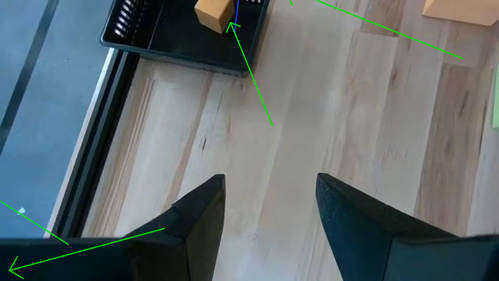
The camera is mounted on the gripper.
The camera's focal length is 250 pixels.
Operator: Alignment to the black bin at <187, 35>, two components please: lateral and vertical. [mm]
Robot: 85 mm to the left and 73 mm up, then it's aligned.
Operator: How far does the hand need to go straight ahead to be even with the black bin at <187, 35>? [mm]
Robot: Roughly 218 mm ahead of the tips.
